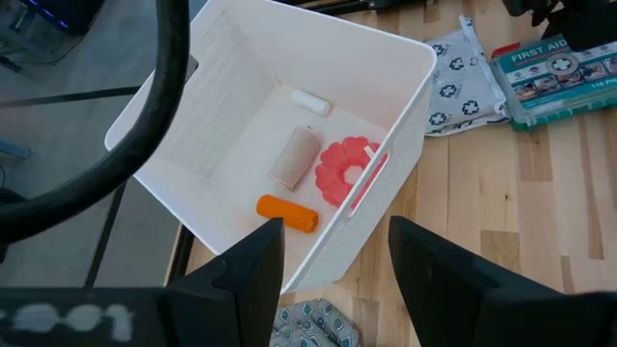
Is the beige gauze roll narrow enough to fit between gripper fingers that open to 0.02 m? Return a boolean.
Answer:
false
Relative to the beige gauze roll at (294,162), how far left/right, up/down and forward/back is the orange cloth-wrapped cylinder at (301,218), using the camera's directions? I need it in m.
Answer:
0.013 m to the right, then 0.091 m down, then 0.033 m back
